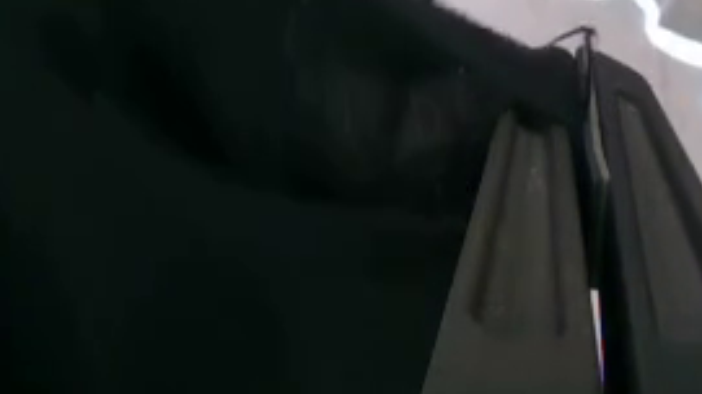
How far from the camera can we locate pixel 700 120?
4.706 ft

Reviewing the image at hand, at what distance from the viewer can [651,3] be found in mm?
1573

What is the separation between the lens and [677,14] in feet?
4.97

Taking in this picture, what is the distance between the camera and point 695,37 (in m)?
1.51
